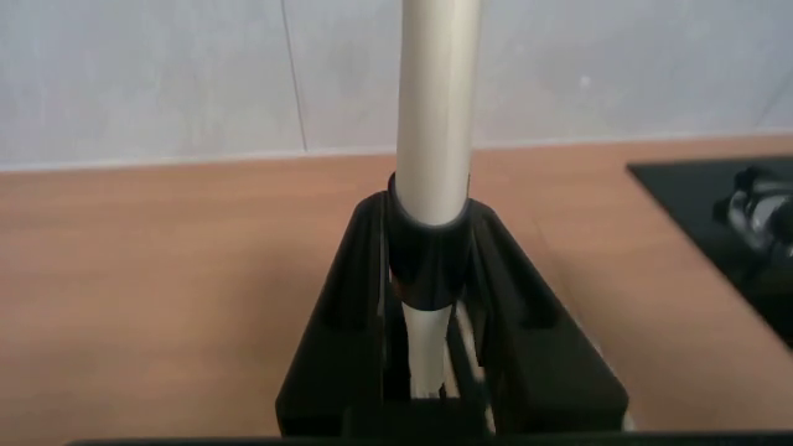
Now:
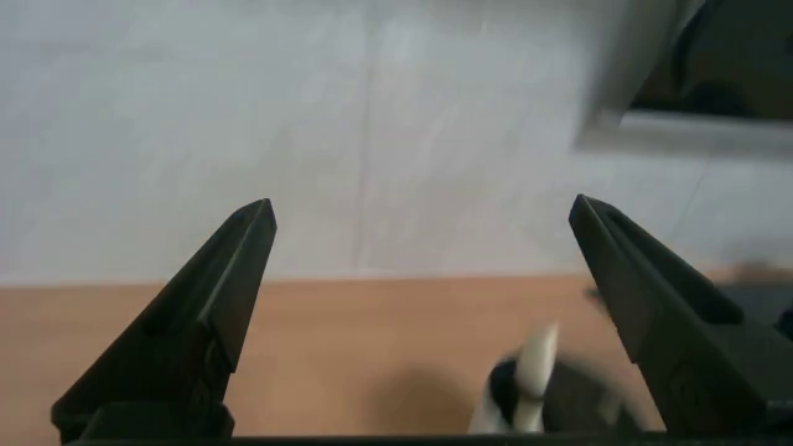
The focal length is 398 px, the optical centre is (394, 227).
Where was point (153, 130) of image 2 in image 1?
out of view
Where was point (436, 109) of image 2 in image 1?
out of view
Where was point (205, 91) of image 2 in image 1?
out of view
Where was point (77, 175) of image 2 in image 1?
out of view
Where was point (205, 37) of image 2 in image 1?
out of view
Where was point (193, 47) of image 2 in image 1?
out of view
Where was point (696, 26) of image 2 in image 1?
out of view
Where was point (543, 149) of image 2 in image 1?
out of view
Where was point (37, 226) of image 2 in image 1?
out of view
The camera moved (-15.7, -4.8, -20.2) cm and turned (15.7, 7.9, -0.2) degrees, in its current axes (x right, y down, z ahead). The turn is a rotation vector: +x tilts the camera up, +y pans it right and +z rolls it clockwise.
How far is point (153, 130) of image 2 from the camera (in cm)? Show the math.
Match in image 1: out of view, so can't triangulate
Depth ≈ 59.9 cm
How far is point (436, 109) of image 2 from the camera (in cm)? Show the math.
Match in image 1: out of view, so can't triangulate
Depth ≈ 67.7 cm
